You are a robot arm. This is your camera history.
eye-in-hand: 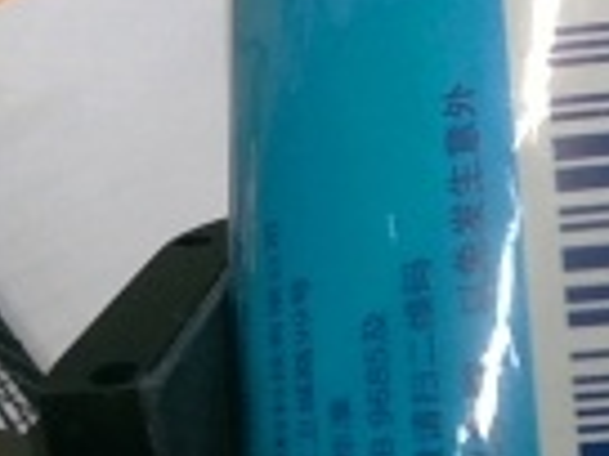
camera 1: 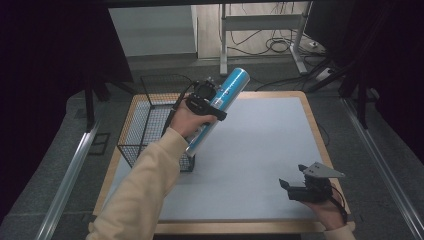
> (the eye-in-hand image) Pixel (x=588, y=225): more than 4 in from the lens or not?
nope
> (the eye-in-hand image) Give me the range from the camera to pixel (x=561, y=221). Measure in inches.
2.6 in
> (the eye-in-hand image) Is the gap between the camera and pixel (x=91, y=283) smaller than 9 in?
nope
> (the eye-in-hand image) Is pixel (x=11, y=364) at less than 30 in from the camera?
yep
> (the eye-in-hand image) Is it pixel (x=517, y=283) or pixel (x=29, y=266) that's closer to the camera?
pixel (x=517, y=283)
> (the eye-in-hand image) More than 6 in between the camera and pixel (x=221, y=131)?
yep
